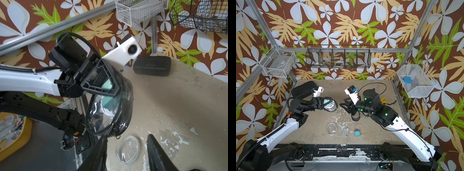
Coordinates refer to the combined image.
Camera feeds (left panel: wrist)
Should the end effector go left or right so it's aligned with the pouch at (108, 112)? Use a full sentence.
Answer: To reach the pouch at (108, 112), the hand has to go left.
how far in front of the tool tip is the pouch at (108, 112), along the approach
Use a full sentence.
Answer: Counting only the direction the gripper points, the pouch at (108, 112) is ahead of the jaw tips by 0.050 m.
